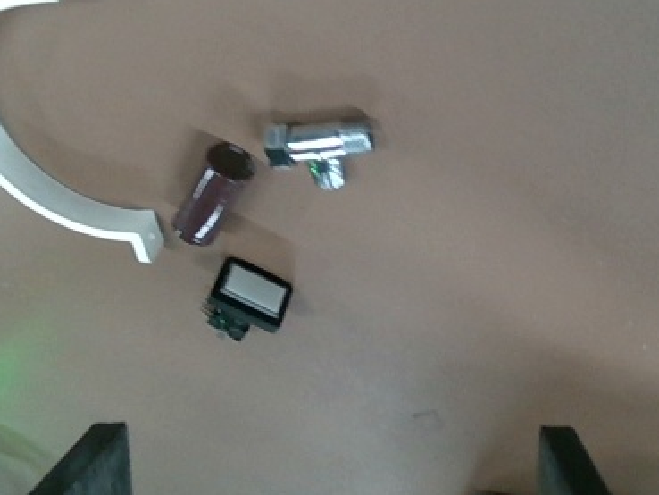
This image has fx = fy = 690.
Identify the one closer to the camera: the point at x=265, y=292 or the point at x=490, y=193.
=> the point at x=490, y=193
Depth to the point at x=86, y=474, please.
=> 13.7 cm
Straight-line distance, the point at x=265, y=292 to the point at x=415, y=192?
=> 12.2 cm
How far do you reckon the point at x=86, y=474 is from the point at x=268, y=492?
=> 55.8 cm
For this image, determine the depth of the point at x=277, y=181.
=> 41.8 cm
Can you measure the point at x=440, y=415 to the point at x=490, y=193?
=> 21.9 cm
What's the camera depth reading for the point at x=268, y=492?
=> 66.3 cm
